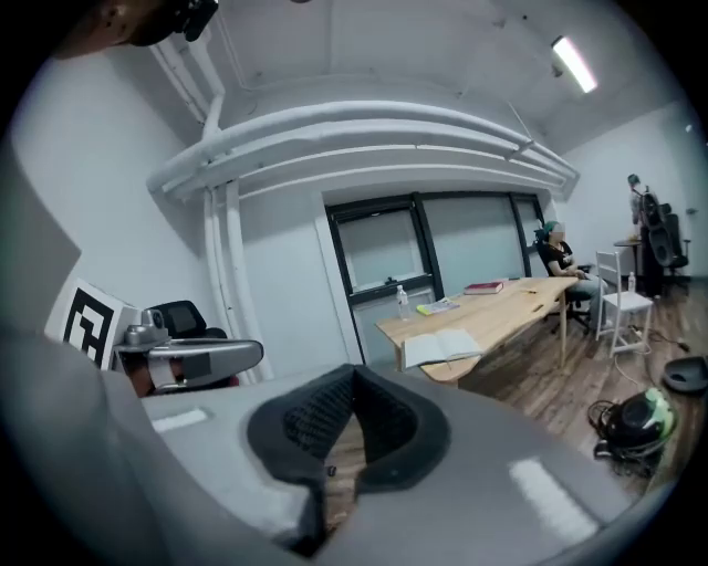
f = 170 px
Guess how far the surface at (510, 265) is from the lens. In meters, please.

Roughly 1.812 meters from the viewpoint.

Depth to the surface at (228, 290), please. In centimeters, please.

It's roughly 93.9 centimeters from the lens.

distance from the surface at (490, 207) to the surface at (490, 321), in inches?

Looks like 79.4 inches.

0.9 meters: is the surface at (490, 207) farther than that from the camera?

yes

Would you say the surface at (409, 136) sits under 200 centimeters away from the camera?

yes

